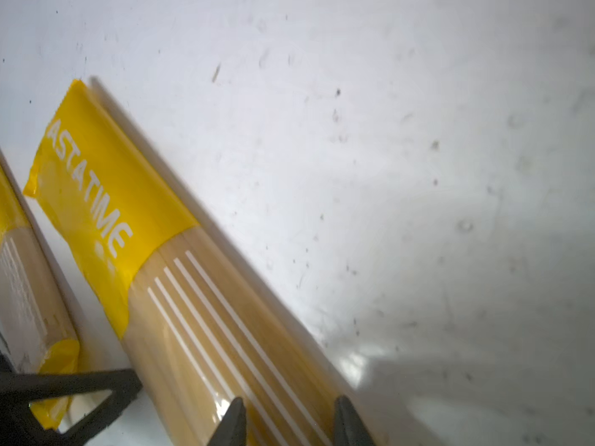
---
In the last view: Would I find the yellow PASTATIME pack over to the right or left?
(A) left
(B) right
A
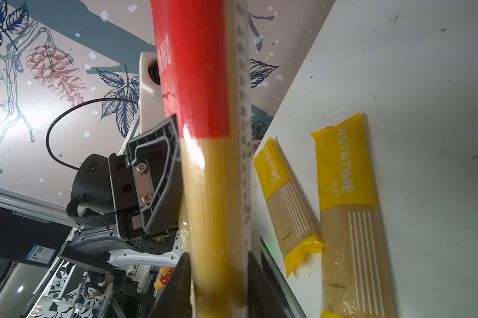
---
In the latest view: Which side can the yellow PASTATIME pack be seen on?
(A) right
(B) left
A
